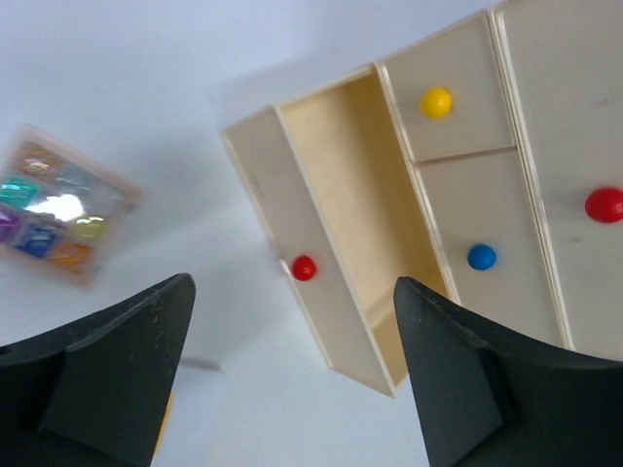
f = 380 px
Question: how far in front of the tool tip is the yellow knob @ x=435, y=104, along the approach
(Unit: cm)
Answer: 13.8 cm.

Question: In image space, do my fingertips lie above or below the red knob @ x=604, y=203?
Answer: Below.

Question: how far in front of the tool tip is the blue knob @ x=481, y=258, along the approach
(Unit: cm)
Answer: 8.1 cm.

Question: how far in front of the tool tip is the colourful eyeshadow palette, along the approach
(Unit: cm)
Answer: 7.2 cm.

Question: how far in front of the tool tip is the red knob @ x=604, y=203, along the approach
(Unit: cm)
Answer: 6.1 cm.

